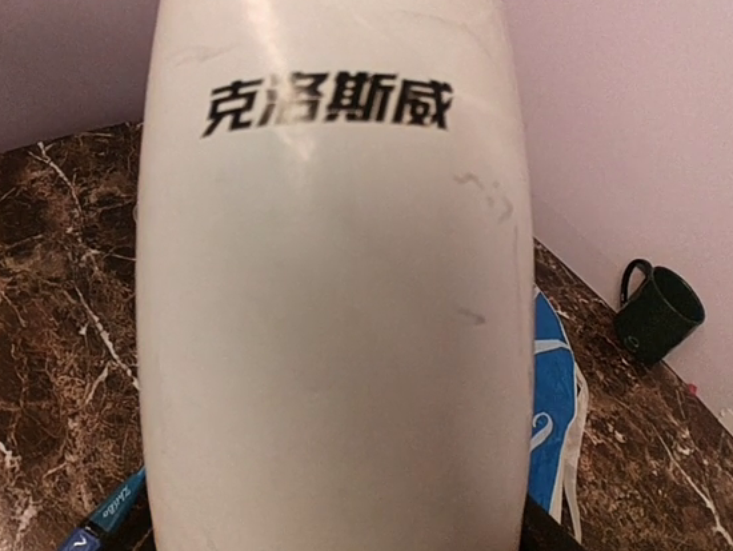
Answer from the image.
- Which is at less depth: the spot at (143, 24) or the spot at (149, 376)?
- the spot at (149, 376)
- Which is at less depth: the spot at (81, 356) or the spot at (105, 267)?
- the spot at (81, 356)
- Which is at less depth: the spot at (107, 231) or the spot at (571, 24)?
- the spot at (107, 231)
